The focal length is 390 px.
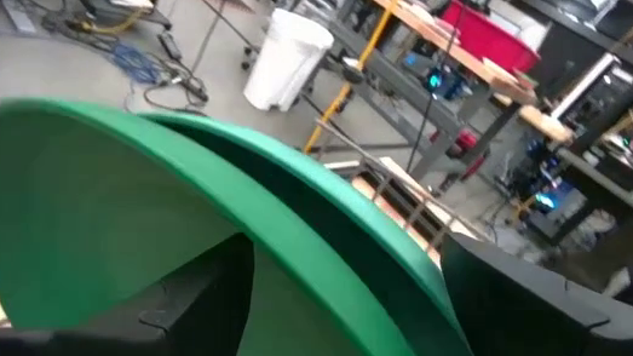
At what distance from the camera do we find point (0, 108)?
0.385 feet

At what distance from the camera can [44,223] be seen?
5.95 inches

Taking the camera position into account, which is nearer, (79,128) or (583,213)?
(79,128)

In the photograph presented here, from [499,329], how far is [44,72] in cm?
230.6

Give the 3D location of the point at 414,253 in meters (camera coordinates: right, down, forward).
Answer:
(0.025, 0.019, 0.099)

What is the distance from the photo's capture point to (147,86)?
87.12 inches

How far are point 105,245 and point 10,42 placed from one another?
2345 millimetres

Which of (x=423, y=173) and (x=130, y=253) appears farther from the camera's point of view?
(x=423, y=173)

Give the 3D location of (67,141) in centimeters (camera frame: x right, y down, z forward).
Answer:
(-8.0, -1.2, 12.5)

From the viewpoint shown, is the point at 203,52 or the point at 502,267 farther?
the point at 203,52

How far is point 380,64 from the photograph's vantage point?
2.416 metres

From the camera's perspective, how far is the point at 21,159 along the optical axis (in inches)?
5.20

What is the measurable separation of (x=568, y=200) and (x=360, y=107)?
2.073m

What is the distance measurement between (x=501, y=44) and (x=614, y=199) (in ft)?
4.935

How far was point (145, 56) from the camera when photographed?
245.9 cm

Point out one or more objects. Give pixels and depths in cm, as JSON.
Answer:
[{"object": "deep green plate", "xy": [166, 228], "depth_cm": 14.1}]

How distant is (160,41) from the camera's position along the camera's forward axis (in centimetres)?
269.9

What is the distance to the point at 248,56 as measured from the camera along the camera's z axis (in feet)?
11.059
